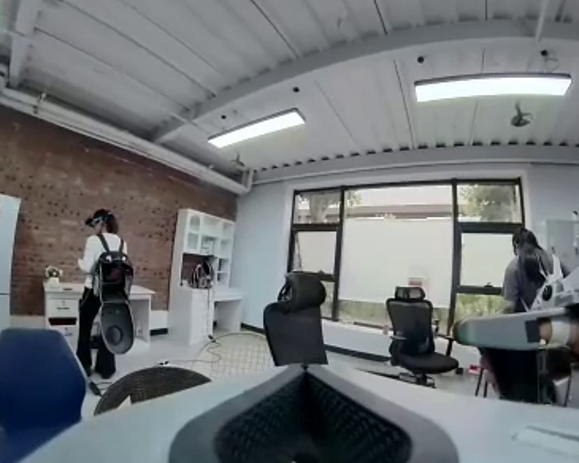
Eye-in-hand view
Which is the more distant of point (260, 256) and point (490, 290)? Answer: point (260, 256)
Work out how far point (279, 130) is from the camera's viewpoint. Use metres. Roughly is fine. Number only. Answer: 3.0
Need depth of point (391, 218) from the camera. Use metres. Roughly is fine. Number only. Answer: 3.3
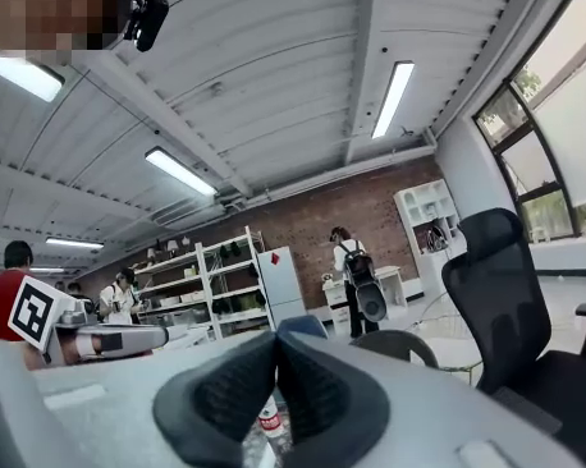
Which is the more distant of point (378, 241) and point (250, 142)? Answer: point (378, 241)
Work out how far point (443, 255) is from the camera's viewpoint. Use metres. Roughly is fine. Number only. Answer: 2.5
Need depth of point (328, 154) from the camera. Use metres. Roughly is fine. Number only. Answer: 3.2
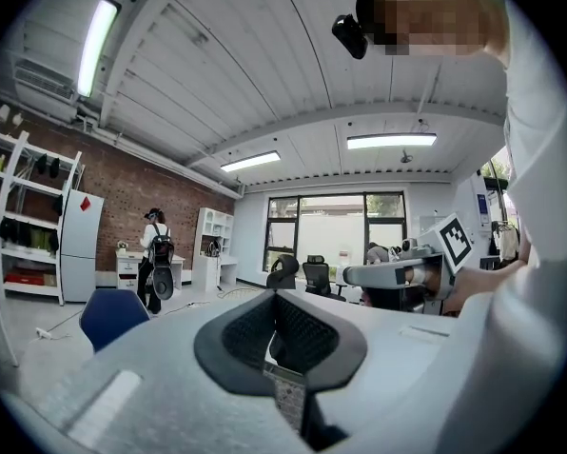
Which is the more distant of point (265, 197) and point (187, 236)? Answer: point (265, 197)
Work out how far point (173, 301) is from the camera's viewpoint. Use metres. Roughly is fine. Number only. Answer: 1.9
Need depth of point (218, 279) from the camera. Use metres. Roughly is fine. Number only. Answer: 3.0
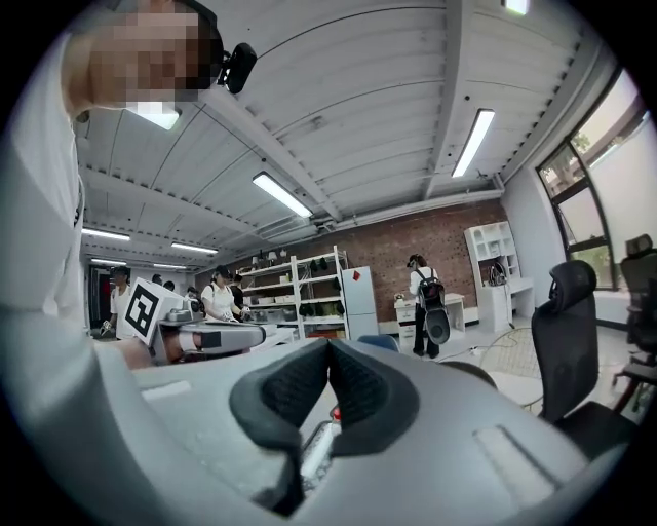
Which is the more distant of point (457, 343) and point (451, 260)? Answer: point (451, 260)
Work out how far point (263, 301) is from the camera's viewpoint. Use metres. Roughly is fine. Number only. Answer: 3.3
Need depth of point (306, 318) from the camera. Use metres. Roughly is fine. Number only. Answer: 3.0
